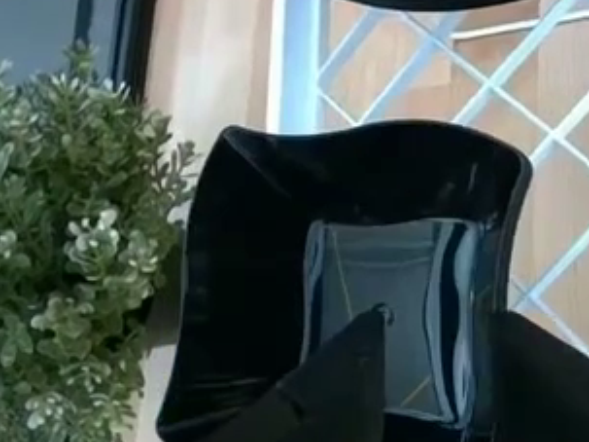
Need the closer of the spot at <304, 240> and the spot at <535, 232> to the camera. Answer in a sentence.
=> The spot at <304, 240> is the nearer one.
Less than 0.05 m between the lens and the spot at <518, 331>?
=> no
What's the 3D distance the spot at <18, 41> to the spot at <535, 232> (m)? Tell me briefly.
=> Close to 2.043 m.
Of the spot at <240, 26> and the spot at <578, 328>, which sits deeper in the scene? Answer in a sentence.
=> The spot at <240, 26> is deeper.
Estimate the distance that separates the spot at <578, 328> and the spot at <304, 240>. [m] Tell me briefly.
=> ~0.184 m
